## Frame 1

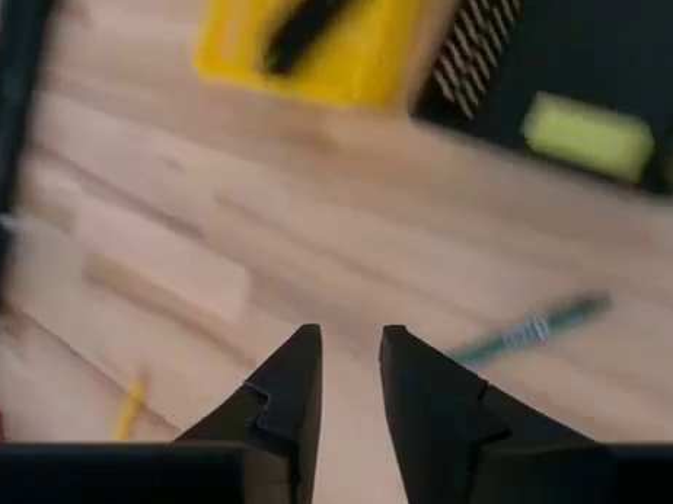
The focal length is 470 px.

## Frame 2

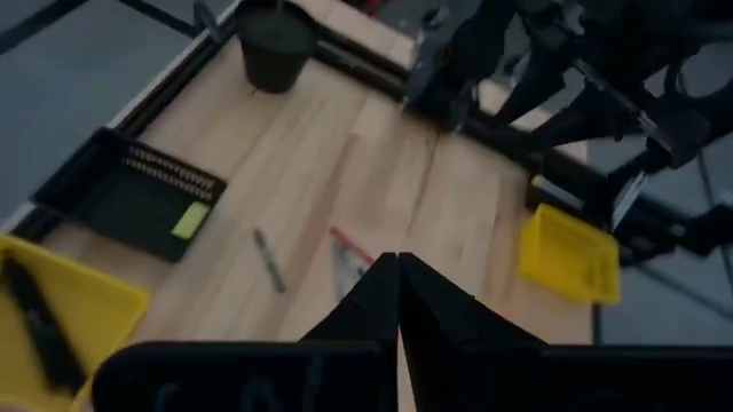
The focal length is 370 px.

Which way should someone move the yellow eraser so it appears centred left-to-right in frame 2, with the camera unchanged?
Right.
